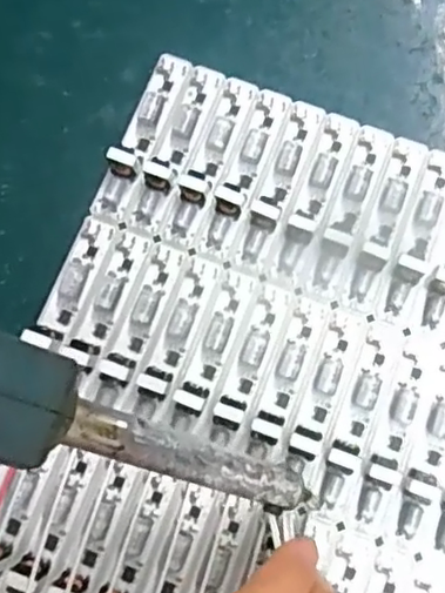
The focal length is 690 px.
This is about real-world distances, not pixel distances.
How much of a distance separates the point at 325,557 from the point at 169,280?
11.8cm

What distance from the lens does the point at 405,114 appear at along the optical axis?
0.908ft

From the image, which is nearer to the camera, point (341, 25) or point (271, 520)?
point (271, 520)

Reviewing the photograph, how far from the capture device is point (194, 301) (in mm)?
273

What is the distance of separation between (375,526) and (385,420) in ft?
0.124

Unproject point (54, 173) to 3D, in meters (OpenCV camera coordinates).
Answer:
(-0.068, -0.051, 0.291)

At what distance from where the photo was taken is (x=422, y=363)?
10.26 inches

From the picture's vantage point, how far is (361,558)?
25.3 cm

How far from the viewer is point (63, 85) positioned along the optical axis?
29.5 centimetres

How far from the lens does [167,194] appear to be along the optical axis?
0.918 feet

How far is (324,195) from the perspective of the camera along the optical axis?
275 mm

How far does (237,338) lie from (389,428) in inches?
2.62

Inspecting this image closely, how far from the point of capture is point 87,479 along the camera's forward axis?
268 mm

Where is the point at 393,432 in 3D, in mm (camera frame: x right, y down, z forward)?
(65, 51, 258)

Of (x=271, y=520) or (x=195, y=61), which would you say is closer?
(x=271, y=520)

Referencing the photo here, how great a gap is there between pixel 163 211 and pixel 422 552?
16.1 centimetres

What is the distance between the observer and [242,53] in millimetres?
290

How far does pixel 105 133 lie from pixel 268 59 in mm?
75

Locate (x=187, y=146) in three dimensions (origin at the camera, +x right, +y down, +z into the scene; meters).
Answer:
(-0.014, -0.062, 0.284)

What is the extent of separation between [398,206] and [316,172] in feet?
0.117
